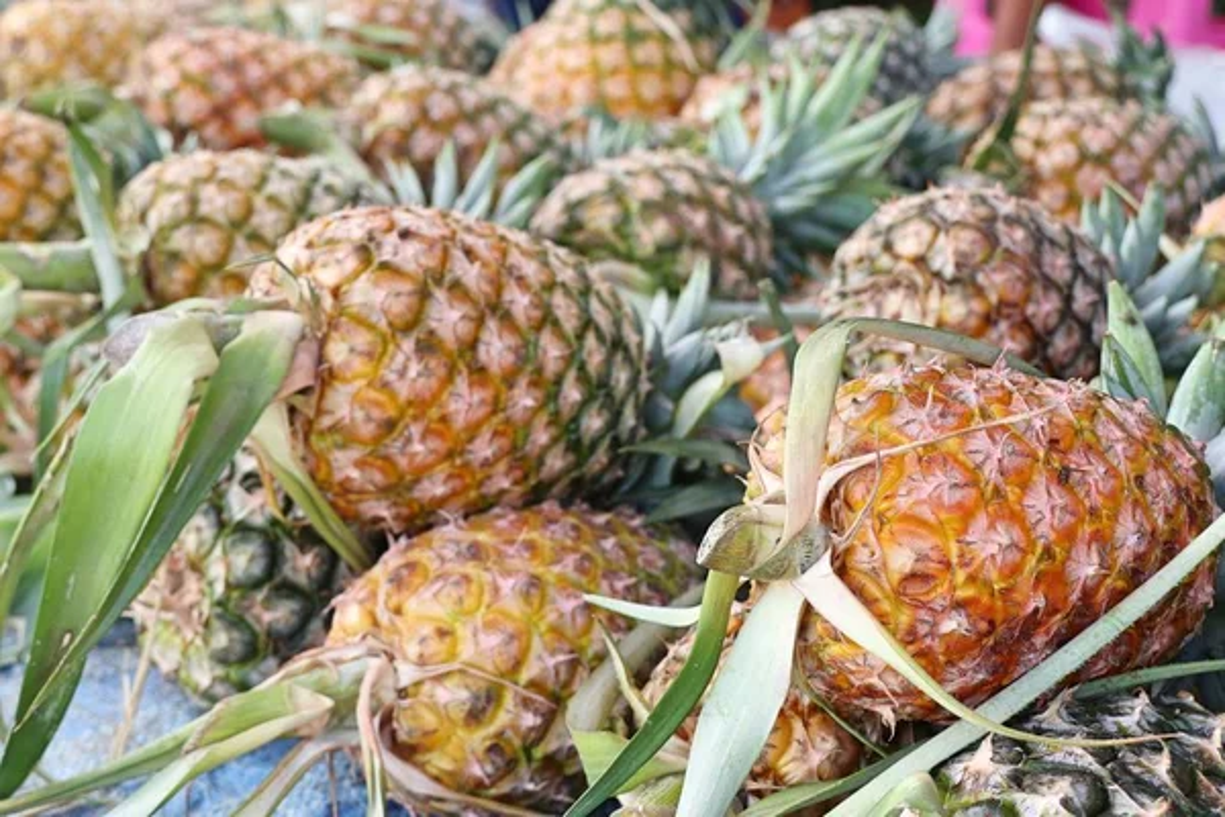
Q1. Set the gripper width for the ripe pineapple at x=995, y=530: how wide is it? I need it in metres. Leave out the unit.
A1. 0.128

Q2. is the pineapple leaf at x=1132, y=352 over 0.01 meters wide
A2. Yes

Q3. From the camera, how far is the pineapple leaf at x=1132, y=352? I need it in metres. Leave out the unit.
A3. 0.789

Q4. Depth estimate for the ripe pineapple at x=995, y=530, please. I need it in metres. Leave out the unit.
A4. 0.663

